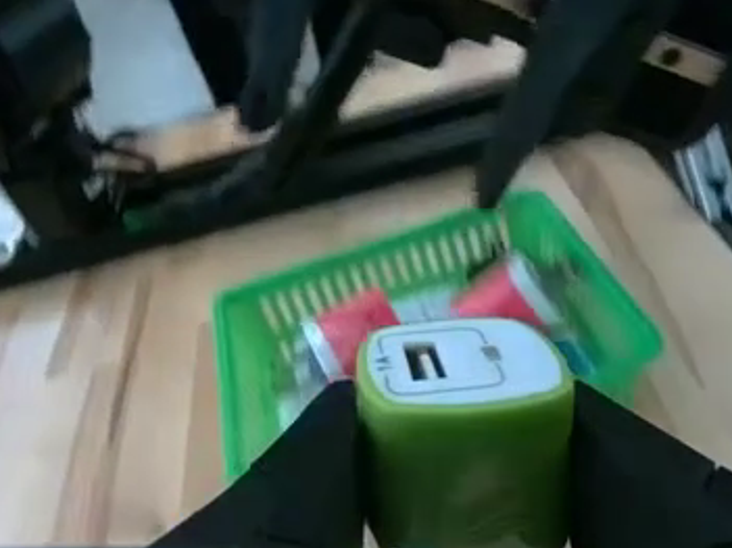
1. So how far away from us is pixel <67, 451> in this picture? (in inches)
12.7 inches, roughly.
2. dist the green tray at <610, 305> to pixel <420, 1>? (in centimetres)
I get 12.6 centimetres.
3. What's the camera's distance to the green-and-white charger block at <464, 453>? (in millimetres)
Somewhere near 84 millimetres.
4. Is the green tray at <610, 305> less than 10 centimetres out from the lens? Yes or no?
no
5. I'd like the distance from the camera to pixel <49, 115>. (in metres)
I'd say 0.381 metres.
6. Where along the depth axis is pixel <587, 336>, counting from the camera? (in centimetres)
It's 24.6 centimetres away.
